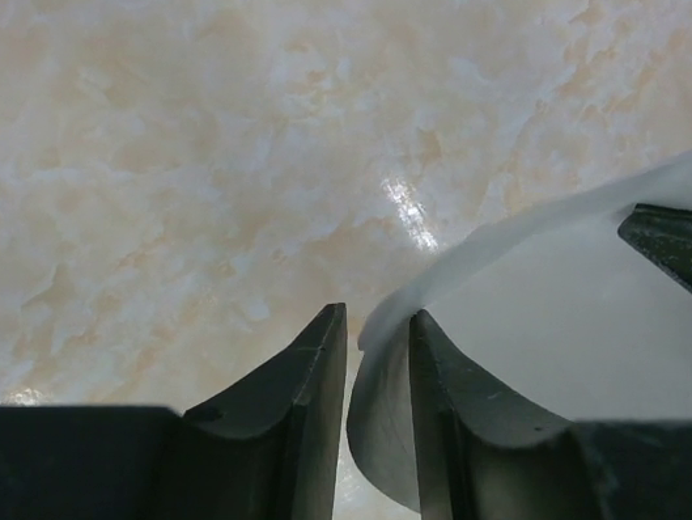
Q1. Determine the distance from the surface at (x=138, y=11) to the surface at (x=259, y=516). No need to be exact.
A1. Estimated: 277 millimeters.

Q2. Quick one: depth of the surface at (x=259, y=516)? No need to be exact.
A2. Roughly 60 millimeters.

Q3. Depth of the surface at (x=111, y=105) from the viewer? No need to be exact.
A3. I'd say 265 millimeters.

Q4. The surface at (x=89, y=132) is less than 600 millimeters from camera, true?
A4. yes

Q5. Need depth of the surface at (x=412, y=347) from the camera. No need to be exact.
A5. Estimated at 127 millimeters.

Q6. What distance is there between the surface at (x=412, y=347) and the surface at (x=89, y=132)? No need to be exact.
A6. Around 218 millimeters.

Q7. Tell me the distance from the camera to the surface at (x=190, y=81). No need to be exact.
A7. Estimated at 272 millimeters.

Q8. Estimate how far the surface at (x=190, y=81) lies from the surface at (x=421, y=422) in the physical scene. No need to be exact.
A8. Approximately 230 millimeters.

